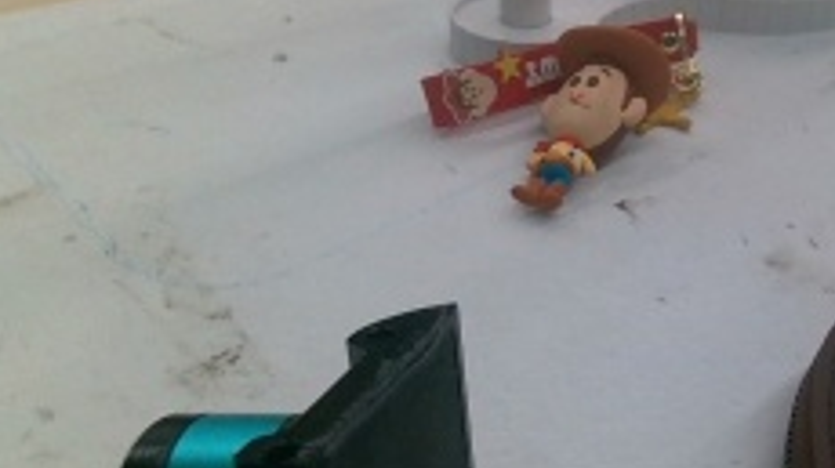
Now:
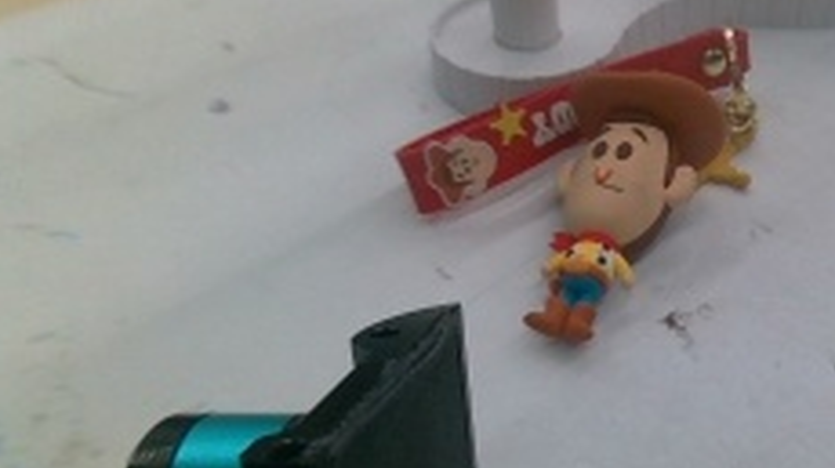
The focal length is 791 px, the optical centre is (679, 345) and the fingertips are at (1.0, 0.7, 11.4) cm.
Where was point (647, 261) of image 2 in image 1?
[607, 168]
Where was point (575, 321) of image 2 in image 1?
[549, 191]
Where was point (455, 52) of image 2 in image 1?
[468, 24]
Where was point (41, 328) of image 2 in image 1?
[145, 183]
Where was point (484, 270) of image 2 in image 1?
[483, 168]
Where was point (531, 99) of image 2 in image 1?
[526, 51]
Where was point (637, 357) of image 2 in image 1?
[594, 225]
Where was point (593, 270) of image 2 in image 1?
[564, 160]
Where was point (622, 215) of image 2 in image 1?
[588, 126]
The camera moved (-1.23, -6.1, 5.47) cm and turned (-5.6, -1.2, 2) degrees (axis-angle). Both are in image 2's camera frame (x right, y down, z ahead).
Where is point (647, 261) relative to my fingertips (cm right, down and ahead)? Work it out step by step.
In image 1: (607, 168)
Lens distortion: small
Without the rotation = (607, 168) rotated by (5.6, 1.2, -2) degrees = (614, 88)
Disparity in y = 88 - 261 = -173 px
Pixels from centre = 88 - 345 = -257 px
Depth = (focal length · move down - pixels from centre · move ahead) / disparity = (791 · (-6.1) - (-257) · 5.47) / (-173) = (-4825.1 - (-1405.79)) / (-173) = -3419.31 / (-173) = 19.8 cm
Right of the camera = (x - centre x) · depth / focal length = (647 - 679) · 19.8 / 791 = -0.8 cm
Down from the camera = (y - centre y) · depth / focal length = (261 - 345) · 19.8 / 791 = -2.1 cm
Offset = (right, down, depth) - fingertips = (-0.8, -2.1, 19.8) - (1.0, 0.7, 11.4) = (-1.8, -2.8, 8.4) cm
Would the fingertips close on that exact spot? no
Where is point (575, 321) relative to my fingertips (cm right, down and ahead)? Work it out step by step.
In image 1: (549, 191)
Lens distortion: small
Without the rotation = (549, 191) rotated by (5.6, 1.2, -2) degrees = (556, 114)
Disparity in y = 114 - 321 = -207 px
Pixels from centre = 114 - 345 = -231 px
Depth = (focal length · move down - pixels from centre · move ahead) / disparity = (791 · (-6.1) - (-231) · 5.47) / (-207) = (-4825.1 - (-1263.57)) / (-207) = -3561.53 / (-207) = 17.2 cm
Right of the camera = (x - centre x) · depth / focal length = (575 - 679) · 17.2 / 791 = -2.3 cm
Down from the camera = (y - centre y) · depth / focal length = (321 - 345) · 17.2 / 791 = -0.5 cm
Offset = (right, down, depth) - fingertips = (-2.3, -0.5, 17.2) - (1.0, 0.7, 11.4) = (-3.3, -1.2, 5.8) cm
Would the fingertips close on that exact spot? no
